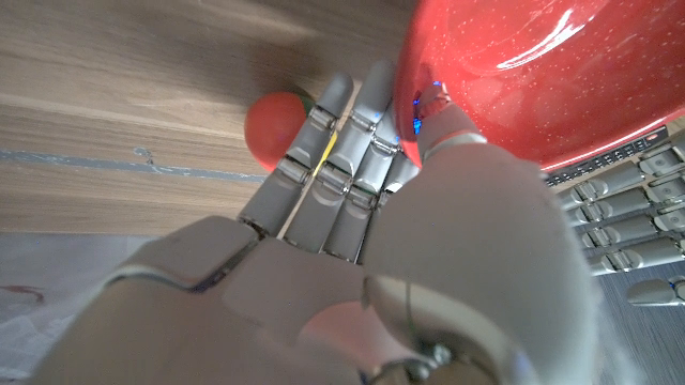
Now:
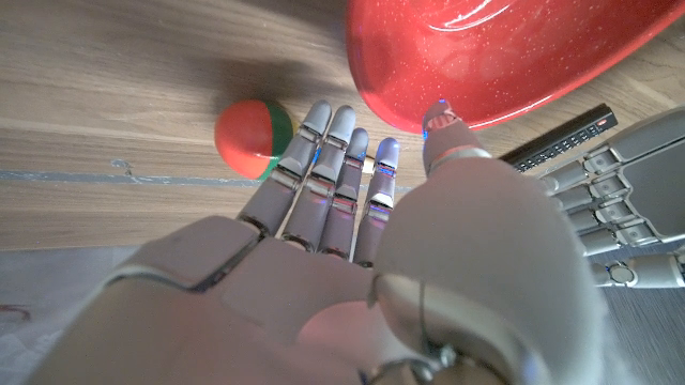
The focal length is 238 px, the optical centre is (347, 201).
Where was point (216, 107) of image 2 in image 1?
[247, 98]
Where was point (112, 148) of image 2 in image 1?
[137, 135]
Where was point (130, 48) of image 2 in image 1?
[164, 30]
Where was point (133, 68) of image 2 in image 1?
[165, 52]
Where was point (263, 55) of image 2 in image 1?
[303, 44]
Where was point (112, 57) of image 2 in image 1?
[146, 38]
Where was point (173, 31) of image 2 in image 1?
[212, 13]
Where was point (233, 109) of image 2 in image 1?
[267, 101]
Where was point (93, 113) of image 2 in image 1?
[121, 98]
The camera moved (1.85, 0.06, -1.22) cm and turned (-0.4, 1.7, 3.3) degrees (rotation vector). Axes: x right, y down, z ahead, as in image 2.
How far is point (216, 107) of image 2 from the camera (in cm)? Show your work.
Same point in image 1: (247, 98)
Lens distortion: small, but non-square pixels can throw off triangulation
Estimated depth: about 19.0 cm
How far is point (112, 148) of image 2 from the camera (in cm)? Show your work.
Same point in image 1: (137, 135)
Lens distortion: small
With the camera's turn undone = (137, 135) rotated by (0.4, -1.7, -3.3) degrees = (120, 144)
Disparity in x = 120 - 112 = 8 px, too small to triangulate
Estimated depth: about 21.2 cm
